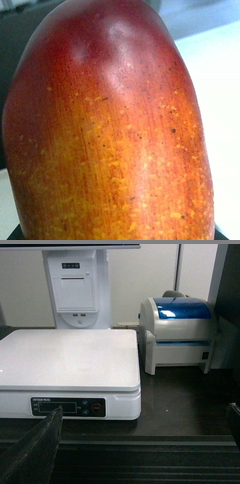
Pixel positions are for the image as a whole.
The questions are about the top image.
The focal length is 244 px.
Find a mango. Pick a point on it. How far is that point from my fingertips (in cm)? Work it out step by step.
Where the fingertips would meet: at (105, 205), depth ≈ 10.0 cm
Mango: at (108, 157), depth ≈ 5.8 cm
Ahead = object depth - fingertip depth = 5.8 - 10.0 = -4.2 cm
Right of the fingertips ≈ -0.3 cm
Down from the fingertips ≈ -2.1 cm
Total distance = √(ahead² + right² + down²) = √((-4.2)² + (-0.3)² + (-2.1)²) = 4.7 cm
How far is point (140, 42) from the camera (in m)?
0.064
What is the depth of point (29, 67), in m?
0.068
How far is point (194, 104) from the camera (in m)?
0.067
